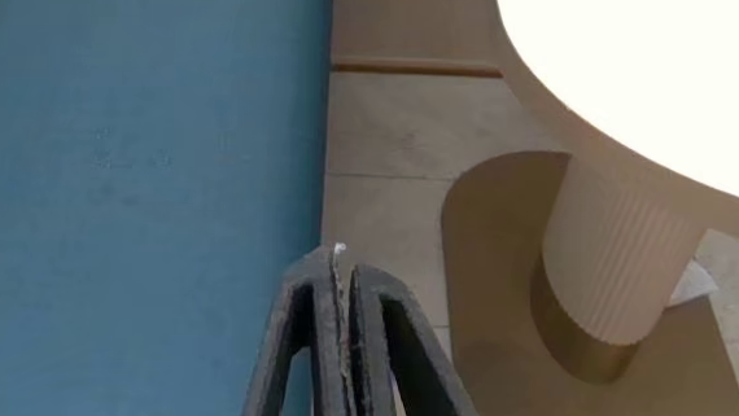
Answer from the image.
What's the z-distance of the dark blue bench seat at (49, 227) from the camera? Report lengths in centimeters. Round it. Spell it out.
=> seventy-one centimetres
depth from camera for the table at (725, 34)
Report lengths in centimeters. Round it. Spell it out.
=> forty-six centimetres
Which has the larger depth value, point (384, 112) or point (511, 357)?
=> point (384, 112)
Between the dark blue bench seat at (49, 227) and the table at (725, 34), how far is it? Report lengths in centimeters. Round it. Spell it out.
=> fifty-two centimetres
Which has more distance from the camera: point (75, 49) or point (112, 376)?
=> point (75, 49)
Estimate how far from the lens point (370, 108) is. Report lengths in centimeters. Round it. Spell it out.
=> one hundred sixty-nine centimetres
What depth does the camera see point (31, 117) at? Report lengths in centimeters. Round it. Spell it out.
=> eighty-two centimetres
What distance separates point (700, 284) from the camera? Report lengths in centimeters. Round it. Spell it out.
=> one hundred forty centimetres
